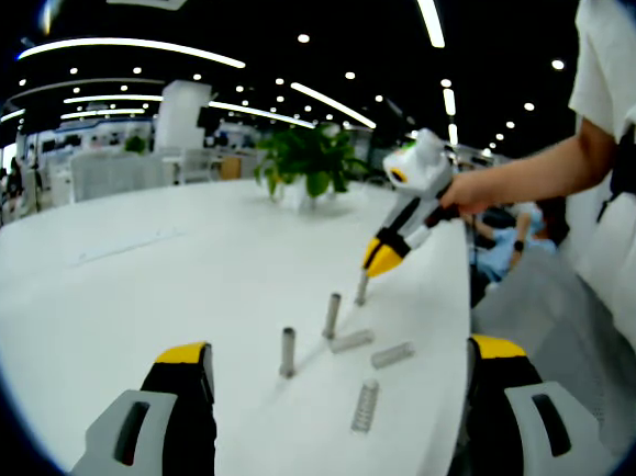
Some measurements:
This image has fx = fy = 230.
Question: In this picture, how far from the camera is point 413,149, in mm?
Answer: 256 mm

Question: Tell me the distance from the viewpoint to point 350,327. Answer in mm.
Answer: 278 mm

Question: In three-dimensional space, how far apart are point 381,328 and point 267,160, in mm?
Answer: 690 mm

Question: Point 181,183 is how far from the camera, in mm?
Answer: 2598 mm

